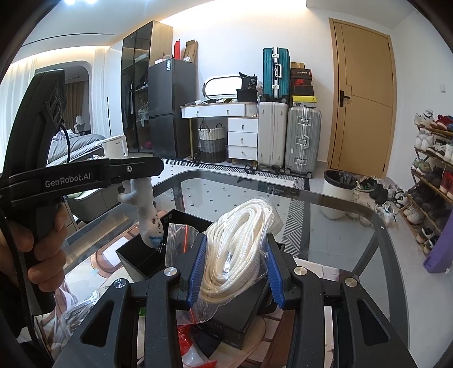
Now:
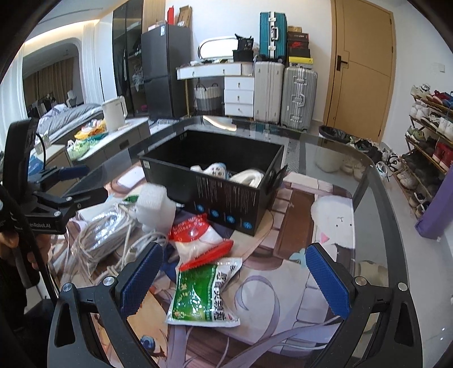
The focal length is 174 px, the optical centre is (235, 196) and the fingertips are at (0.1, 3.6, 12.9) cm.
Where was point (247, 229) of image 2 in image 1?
[234, 346]
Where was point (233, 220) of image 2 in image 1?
[218, 337]
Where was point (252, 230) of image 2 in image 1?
[239, 347]
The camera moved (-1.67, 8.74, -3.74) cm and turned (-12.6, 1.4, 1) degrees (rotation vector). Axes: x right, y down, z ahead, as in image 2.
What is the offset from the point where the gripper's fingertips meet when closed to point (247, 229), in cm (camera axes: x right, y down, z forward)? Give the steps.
Same point in image 1: (234, 346)
Lens distortion: too large to triangulate
Estimated depth ≈ 20.3 cm
Right of the camera = (x - centre x) * depth / focal length = (247 - 235) * 20.3 / 174 = 1.4 cm
Down from the camera = (y - centre y) * depth / focal length = (229 - 196) * 20.3 / 174 = 3.9 cm
Offset = (right, down, depth) - fingertips = (1.4, 3.9, 20.3) - (0.1, 3.6, 12.9) = (1.3, 0.3, 7.4) cm
Would the fingertips close on that exact spot? no
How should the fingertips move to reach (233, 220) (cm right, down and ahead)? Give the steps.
Same point in image 1: (218, 337)
Lens distortion: too large to triangulate
Estimated depth ≈ 20.4 cm
Right of the camera = (x - centre x) * depth / focal length = (233 - 235) * 20.4 / 174 = -0.2 cm
Down from the camera = (y - centre y) * depth / focal length = (220 - 196) * 20.4 / 174 = 2.8 cm
Offset = (right, down, depth) - fingertips = (-0.2, 2.8, 20.4) - (0.1, 3.6, 12.9) = (-0.3, -0.8, 7.5) cm
Would the fingertips close on that exact spot? no
